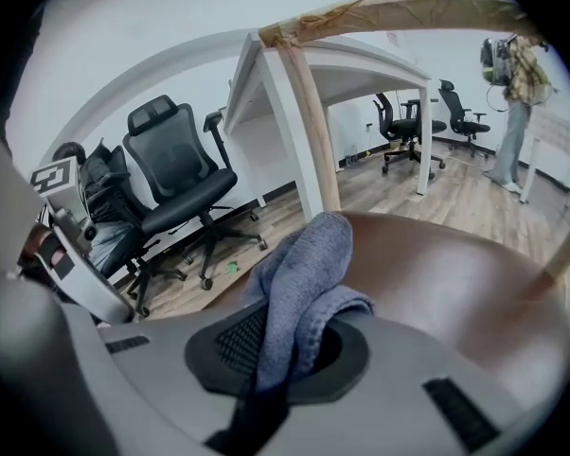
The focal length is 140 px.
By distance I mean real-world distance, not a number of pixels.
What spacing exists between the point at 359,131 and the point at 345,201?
3.787 feet

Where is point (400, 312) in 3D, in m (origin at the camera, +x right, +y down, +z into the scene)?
(0.083, 0.060, 0.077)

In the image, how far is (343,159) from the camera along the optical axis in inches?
58.96

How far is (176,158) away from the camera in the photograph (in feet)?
2.451

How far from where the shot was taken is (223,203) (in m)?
1.183

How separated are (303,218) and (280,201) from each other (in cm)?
39.9

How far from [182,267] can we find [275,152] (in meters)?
1.209

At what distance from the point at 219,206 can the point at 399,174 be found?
5.023 feet

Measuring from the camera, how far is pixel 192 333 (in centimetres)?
5.0

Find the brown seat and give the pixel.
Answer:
[442, 271]

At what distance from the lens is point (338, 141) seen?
1374 millimetres

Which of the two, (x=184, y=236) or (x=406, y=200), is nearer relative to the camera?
(x=406, y=200)

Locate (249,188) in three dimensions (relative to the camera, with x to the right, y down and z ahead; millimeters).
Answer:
(-313, -348, 1222)

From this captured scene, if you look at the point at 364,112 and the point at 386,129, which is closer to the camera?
the point at 386,129

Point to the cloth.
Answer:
(305, 271)

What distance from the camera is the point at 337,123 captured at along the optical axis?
4.182 ft

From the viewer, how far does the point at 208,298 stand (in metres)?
0.661

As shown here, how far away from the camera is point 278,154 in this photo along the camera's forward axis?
46.97 inches
